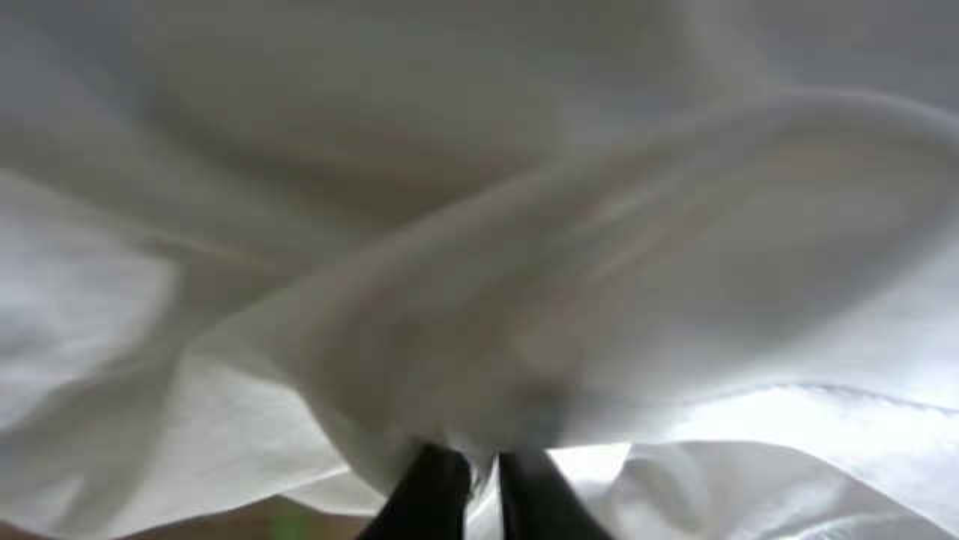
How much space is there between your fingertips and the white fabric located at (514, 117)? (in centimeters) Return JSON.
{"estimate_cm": 6.1}
